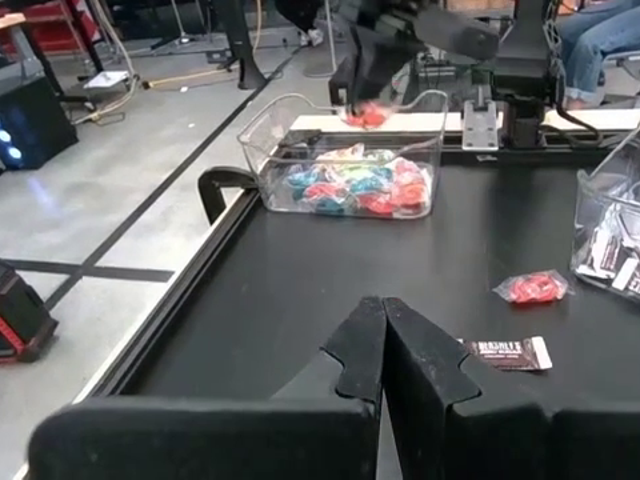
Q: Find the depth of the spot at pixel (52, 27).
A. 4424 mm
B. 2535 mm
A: A.
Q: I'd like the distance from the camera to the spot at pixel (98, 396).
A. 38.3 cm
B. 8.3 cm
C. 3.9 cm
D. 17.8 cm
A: A.
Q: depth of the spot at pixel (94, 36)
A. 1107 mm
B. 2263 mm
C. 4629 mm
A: C.
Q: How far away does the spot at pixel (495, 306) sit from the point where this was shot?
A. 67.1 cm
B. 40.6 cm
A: B.
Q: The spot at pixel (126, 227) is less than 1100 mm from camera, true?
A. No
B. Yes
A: A.
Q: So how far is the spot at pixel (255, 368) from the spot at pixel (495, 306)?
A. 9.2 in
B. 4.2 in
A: A.
